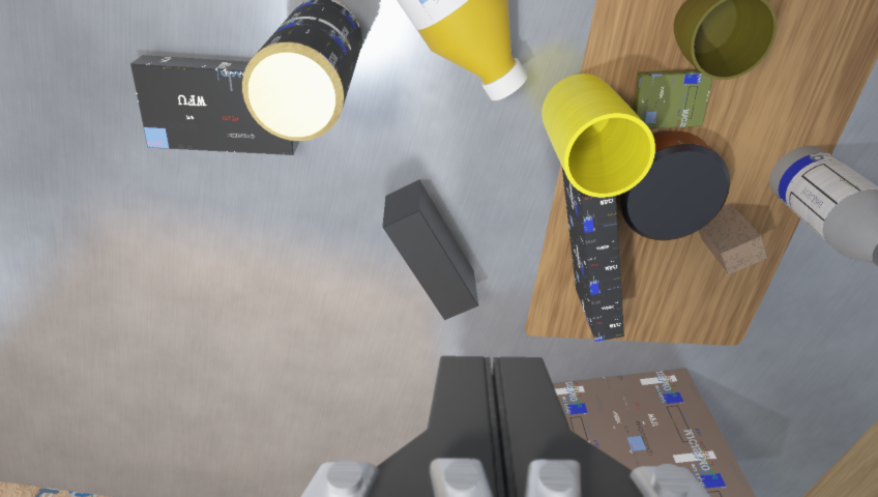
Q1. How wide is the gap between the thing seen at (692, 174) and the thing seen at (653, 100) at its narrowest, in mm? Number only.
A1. 5

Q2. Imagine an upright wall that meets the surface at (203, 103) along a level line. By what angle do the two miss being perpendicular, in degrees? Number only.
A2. 0

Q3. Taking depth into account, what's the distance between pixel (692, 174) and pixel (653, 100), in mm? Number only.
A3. 63

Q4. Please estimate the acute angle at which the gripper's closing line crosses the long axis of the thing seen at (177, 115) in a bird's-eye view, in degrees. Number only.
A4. 3

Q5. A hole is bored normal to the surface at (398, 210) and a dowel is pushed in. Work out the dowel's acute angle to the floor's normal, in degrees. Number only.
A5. 90

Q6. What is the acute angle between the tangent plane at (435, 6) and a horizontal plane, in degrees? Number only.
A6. 19

